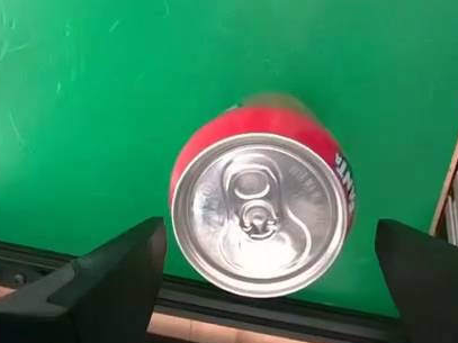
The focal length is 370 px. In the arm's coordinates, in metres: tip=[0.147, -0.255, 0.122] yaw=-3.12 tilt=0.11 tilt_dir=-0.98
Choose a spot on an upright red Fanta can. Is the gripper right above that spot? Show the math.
Upright red Fanta can: at (262, 214)
Going straight down, the gripper lands at: (271, 228)
Offset right in the image ≈ -0.003 m
Offset up in the image ≈ 0.005 m
Image right, in the arm's axes = (cos(yaw), sin(yaw)) = (cos(-3.12), sin(-3.12)) = (-1.000, -0.022)
Image up, in the arm's axes = (-sin(yaw), cos(yaw)) = (0.022, -1.000)
Move = offset right × image right + offset up × image up = -0.003 × (-1.000, -0.022) + 0.005 × (0.022, -1.000) = (0.003, -0.005) m
Target = tip + move = (0.147, -0.255) + (0.003, -0.005) = (0.150, -0.260) m
Distance to move = √(0.003² + (-0.005)²) = 0.006 m
Lined up (within 0.02 m)? 0.006 < 0.02, so yes
